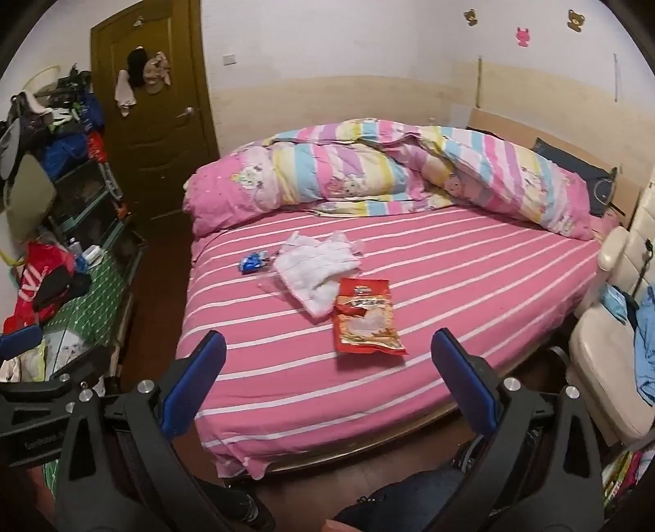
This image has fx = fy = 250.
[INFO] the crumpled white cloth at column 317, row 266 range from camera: 22.2 in
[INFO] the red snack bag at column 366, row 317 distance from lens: 19.5 in
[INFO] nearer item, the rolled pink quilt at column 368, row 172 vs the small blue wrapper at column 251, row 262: The small blue wrapper
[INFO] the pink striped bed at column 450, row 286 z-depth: 22.5 in
